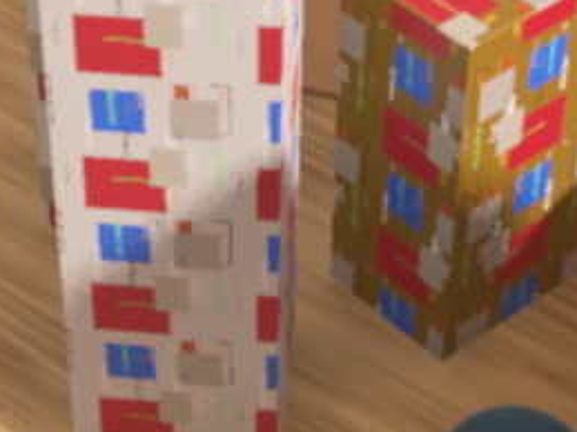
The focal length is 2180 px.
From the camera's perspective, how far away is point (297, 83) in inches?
28.31

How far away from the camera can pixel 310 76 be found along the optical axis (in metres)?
0.915

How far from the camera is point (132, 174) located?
672 millimetres

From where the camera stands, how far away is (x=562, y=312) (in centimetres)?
81.9

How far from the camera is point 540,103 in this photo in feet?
2.457

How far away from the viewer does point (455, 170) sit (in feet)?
2.417

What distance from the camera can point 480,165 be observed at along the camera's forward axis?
2.439ft

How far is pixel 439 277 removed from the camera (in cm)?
77.3

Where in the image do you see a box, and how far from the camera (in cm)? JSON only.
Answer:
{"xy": [562, 36], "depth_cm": 73.6}
